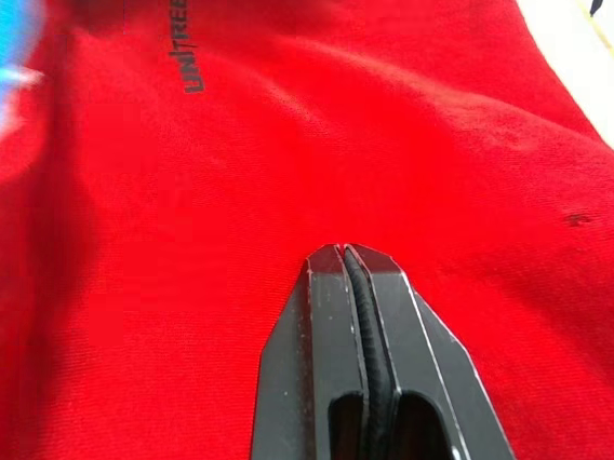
Quick one: depth of point <432, 161>? Roughly is fine. Tell me briefly. -> In this image, the depth of point <432, 161> is roughly 113mm.
Tell me how far it is between point <375, 424> and point <432, 161>. Roughly is fine. Tell me briefly. -> The estimated distance from point <432, 161> to point <375, 424> is 74mm.
Is point <489, 54> less than 300mm out from the lens? Reply YES or NO. -> YES
what's the real distance point <194, 308> to point <489, 54>
Roughly is fine. Tell me briefly. -> The real-world distance between point <194, 308> and point <489, 54> is approximately 117mm.
Which has more distance from the camera: point <599, 425> or point <225, 102>? Answer in a sentence. -> Between point <225, 102> and point <599, 425>, the object deeper in the scene is point <225, 102>.
camera to point <264, 29> distance pls
Roughly is fine. Tell me briefly. -> The camera depth at point <264, 29> is 142mm.
Is point <194, 308> farther from the camera than point <375, 424>, or is it the other way around? Tell me briefly. -> For point <194, 308> versus point <375, 424>, the deeper object is point <194, 308>.
How far is point <599, 425> located from point <264, 29>? Roughly is fine. Tell me briefly. -> The distance separating point <599, 425> and point <264, 29> is roughly 139mm.
